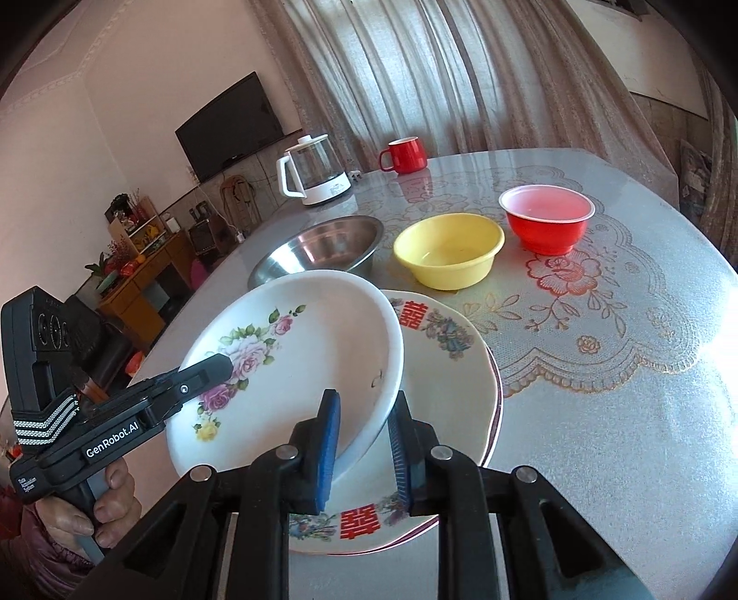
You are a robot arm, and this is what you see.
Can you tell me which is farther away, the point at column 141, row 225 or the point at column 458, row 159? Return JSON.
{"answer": "point at column 141, row 225"}

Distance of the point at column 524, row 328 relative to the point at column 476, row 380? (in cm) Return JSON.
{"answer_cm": 9.4}

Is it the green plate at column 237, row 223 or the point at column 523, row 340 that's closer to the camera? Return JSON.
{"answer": null}

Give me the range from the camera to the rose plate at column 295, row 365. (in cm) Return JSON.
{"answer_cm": 17.1}

